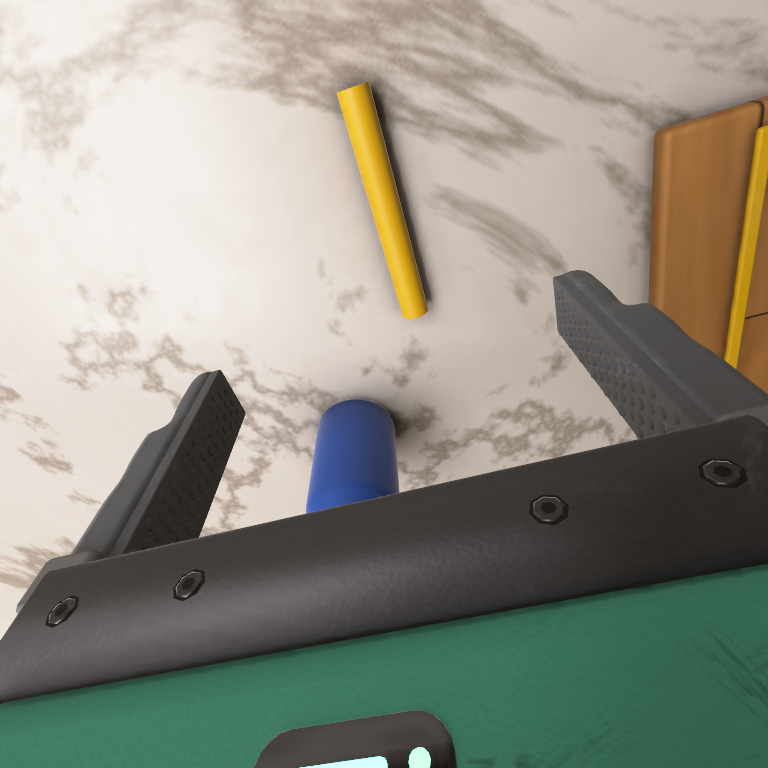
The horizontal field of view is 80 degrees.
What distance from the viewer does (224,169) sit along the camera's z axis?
0.24 m

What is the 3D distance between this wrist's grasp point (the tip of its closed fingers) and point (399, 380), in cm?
16.2

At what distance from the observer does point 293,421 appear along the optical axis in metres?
0.33

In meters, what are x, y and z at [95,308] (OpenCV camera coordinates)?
(-0.177, -0.046, 0.279)

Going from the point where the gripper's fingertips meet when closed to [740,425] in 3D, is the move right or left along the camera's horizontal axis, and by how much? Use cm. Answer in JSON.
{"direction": "right", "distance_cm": 4.6}

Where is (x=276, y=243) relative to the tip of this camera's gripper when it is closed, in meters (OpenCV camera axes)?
(-0.062, -0.069, 0.108)

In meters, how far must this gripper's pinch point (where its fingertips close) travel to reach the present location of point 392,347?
0.15

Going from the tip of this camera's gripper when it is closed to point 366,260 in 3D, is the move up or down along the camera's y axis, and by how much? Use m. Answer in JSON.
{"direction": "up", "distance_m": 0.061}

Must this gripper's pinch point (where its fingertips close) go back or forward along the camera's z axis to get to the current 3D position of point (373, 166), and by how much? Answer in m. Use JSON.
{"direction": "forward", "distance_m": 0.073}

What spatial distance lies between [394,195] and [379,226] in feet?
0.06

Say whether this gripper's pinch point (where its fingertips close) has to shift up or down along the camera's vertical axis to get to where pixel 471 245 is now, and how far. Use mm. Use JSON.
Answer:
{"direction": "up", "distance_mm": 69}

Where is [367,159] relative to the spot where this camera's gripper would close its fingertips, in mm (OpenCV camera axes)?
(-9, -99, 72)

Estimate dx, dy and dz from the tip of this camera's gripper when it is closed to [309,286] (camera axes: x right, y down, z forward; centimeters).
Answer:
(-4.6, -4.8, 12.3)

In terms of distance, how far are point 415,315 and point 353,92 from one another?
0.12m

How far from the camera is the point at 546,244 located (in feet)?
0.87

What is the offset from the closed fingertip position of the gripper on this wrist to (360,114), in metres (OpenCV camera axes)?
(-0.012, -0.115, 0.061)

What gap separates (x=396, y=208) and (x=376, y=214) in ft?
0.04

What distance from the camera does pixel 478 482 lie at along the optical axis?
6.4cm

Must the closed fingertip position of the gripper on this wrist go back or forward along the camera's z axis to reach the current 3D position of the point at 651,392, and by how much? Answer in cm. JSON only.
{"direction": "back", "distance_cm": 6.2}

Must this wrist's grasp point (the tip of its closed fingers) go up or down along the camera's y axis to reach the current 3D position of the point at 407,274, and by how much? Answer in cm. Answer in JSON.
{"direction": "up", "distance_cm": 5.0}
